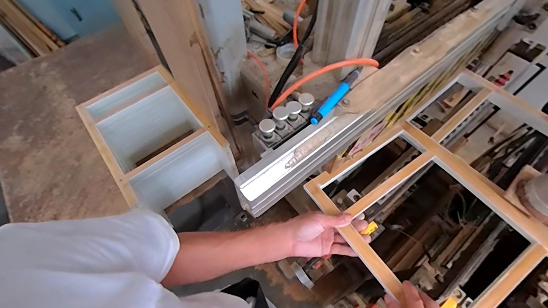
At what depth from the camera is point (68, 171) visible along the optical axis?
3.390 ft

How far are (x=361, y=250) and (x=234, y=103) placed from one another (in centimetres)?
76.6

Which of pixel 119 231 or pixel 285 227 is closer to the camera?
pixel 119 231

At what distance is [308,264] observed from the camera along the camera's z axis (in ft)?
2.91

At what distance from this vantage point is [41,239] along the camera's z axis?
242 millimetres

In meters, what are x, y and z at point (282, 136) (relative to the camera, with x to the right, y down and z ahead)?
(0.010, -0.021, 0.319)

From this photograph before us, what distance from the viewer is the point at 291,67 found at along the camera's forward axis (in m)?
0.45

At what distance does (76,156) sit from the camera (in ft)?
3.59

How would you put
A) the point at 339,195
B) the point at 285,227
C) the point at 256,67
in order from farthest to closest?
1. the point at 256,67
2. the point at 339,195
3. the point at 285,227

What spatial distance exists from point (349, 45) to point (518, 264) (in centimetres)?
45.1

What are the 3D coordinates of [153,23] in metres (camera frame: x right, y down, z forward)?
(-0.317, -0.345, 0.681)

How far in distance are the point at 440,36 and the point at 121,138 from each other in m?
0.96

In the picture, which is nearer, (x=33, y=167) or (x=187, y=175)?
(x=187, y=175)

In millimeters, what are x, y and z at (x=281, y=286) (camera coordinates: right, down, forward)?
(40, 711, 1385)

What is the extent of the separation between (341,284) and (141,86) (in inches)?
50.11

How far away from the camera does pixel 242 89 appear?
998 mm

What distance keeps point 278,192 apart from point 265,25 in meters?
0.82

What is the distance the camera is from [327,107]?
33.3 centimetres

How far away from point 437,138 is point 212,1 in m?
0.66

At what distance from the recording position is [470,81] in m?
0.69

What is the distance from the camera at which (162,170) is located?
734 mm

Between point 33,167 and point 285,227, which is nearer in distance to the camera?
point 285,227

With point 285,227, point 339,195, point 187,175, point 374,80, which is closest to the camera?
point 374,80
